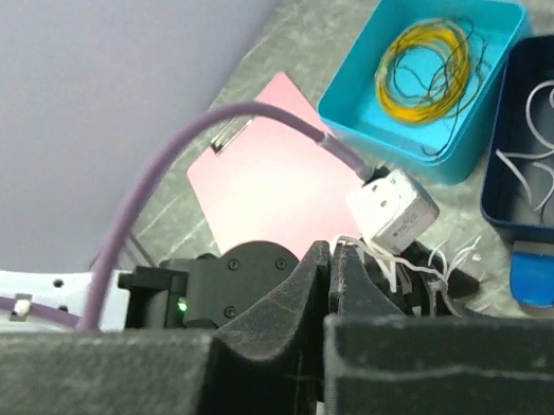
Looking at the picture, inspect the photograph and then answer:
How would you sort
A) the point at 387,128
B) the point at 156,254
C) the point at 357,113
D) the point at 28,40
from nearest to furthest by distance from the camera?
the point at 387,128
the point at 357,113
the point at 28,40
the point at 156,254

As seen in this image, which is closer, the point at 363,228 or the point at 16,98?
the point at 363,228

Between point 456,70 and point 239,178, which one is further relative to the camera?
point 239,178

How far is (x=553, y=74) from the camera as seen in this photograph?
411 mm

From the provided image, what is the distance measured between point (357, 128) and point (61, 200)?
455 mm

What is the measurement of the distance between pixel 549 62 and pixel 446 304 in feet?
0.910

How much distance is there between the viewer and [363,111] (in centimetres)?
55.6

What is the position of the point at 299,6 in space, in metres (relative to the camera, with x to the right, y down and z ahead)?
(0.036, -0.316, 0.718)

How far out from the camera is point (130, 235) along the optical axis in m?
0.783

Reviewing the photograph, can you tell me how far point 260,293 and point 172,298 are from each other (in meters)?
0.080

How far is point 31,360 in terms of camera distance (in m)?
0.036

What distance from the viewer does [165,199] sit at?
2.488 ft

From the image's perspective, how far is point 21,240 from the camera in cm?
72.7

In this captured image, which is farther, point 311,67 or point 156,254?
point 156,254

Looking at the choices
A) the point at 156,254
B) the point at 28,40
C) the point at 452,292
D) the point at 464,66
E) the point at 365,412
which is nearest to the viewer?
the point at 365,412

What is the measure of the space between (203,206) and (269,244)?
16.83 inches

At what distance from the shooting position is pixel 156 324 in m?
0.310

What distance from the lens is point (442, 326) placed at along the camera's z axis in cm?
3.2

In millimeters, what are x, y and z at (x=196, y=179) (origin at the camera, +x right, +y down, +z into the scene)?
(-118, -43, 724)

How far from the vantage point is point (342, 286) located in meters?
0.100

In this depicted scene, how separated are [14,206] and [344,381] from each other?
30.03 inches

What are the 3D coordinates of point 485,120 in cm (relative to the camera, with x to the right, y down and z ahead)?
(20.2, -8.5, 41.9)

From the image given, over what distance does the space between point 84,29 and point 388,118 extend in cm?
42.1
